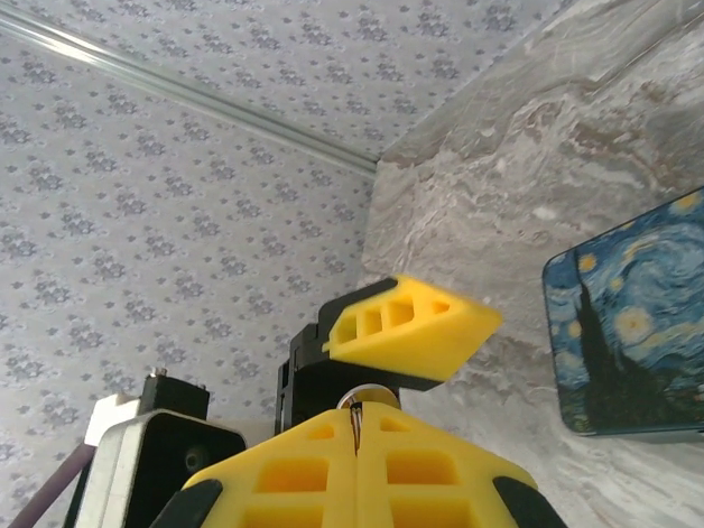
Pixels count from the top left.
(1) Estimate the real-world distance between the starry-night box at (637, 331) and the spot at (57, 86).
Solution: 89.0 centimeters
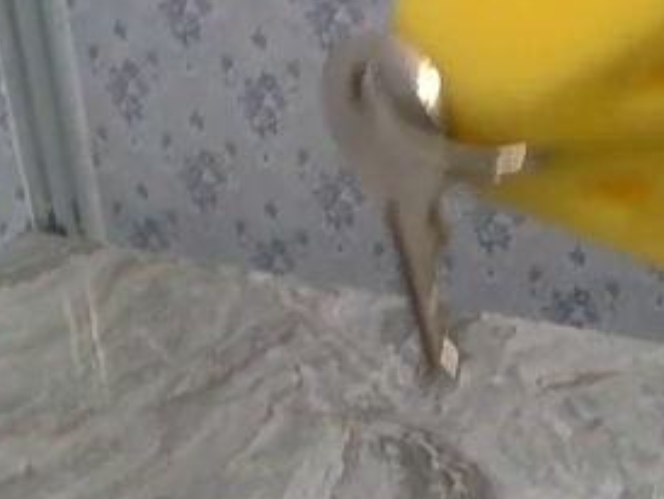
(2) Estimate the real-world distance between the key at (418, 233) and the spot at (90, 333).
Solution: 55.2 centimeters
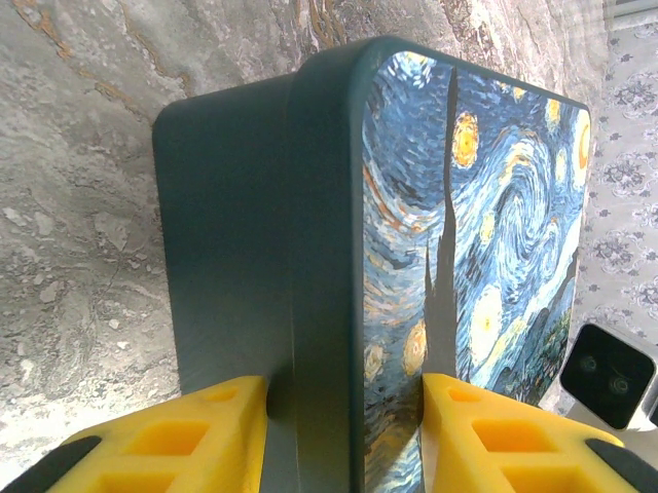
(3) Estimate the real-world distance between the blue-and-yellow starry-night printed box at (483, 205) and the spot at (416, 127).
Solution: 3.7 centimeters
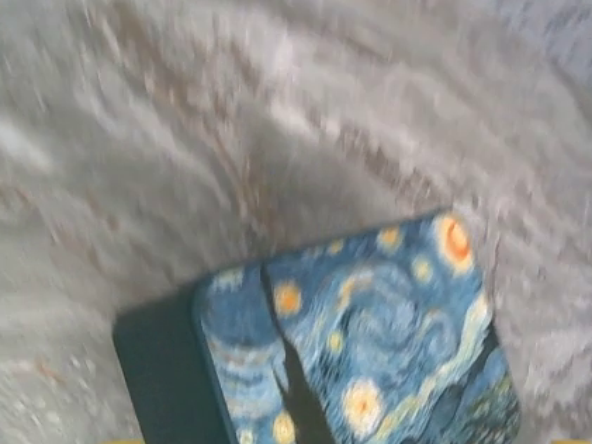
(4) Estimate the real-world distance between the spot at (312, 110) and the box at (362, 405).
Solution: 20.1 centimeters
